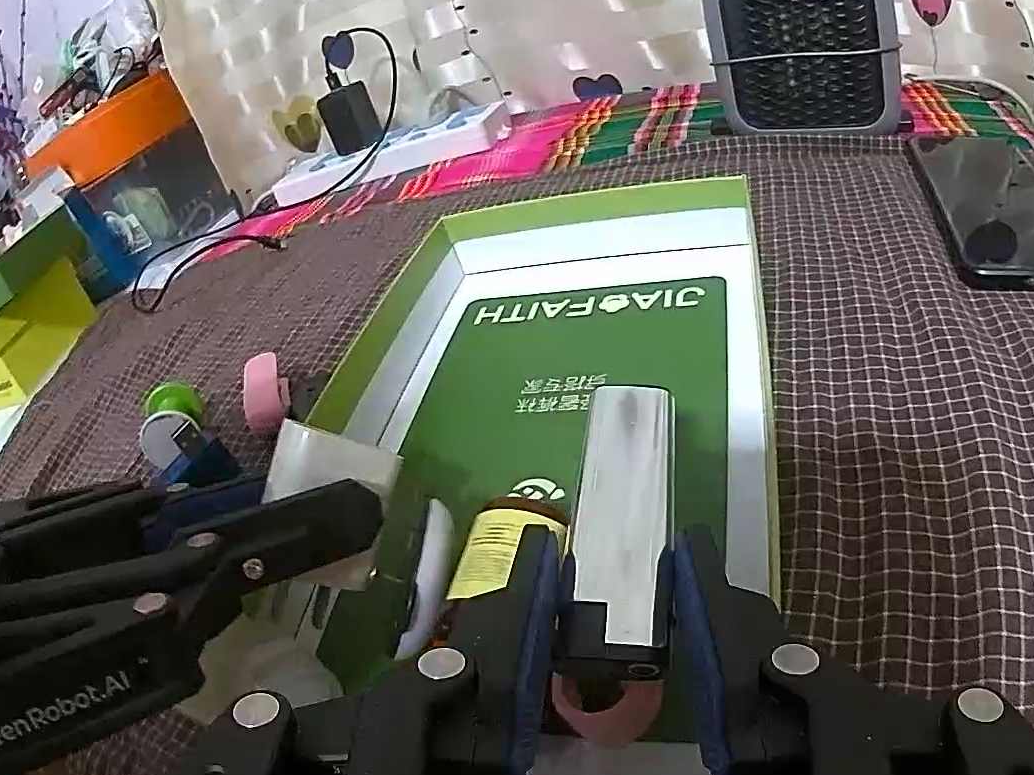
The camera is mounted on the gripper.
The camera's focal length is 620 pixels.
the silver bar located at (x=626, y=469) how wide
[cm]
That'd be about 2.1 centimetres.
How far away from the viewer does the silver bar located at (x=626, y=469) sit? [cm]
It's roughly 13.8 centimetres from the lens.
